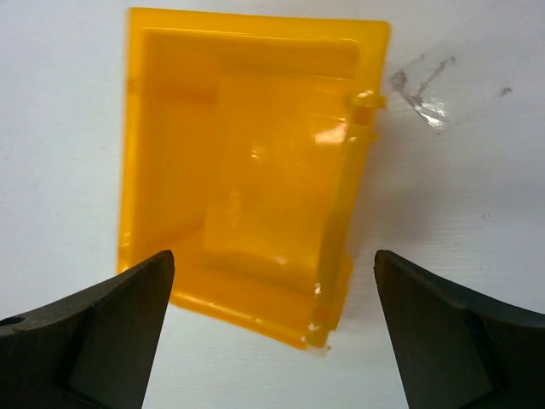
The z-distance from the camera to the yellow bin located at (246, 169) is 9.1 inches.
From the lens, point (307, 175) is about 8.8 inches away.
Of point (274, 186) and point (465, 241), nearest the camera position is point (465, 241).
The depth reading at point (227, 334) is 10.4 inches.
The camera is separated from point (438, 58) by 7.4 inches.
